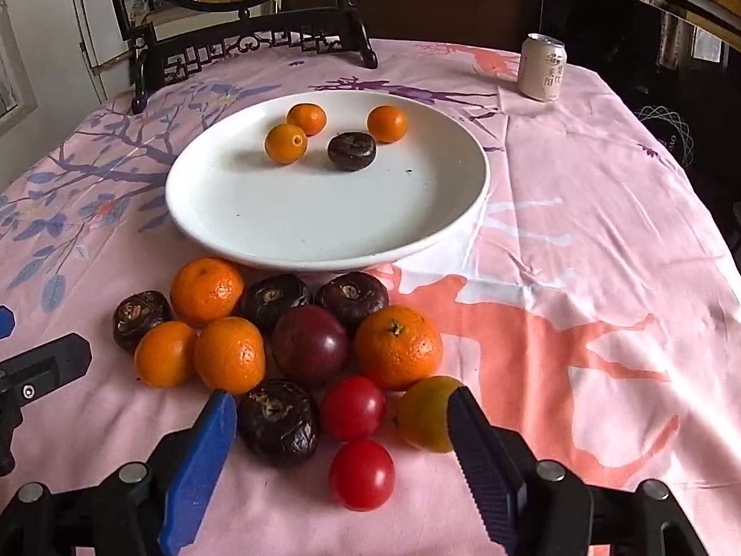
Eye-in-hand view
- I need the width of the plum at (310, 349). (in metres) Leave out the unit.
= 0.040
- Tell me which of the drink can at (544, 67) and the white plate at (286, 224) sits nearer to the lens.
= white plate
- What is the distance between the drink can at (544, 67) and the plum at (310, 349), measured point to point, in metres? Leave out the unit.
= 0.482
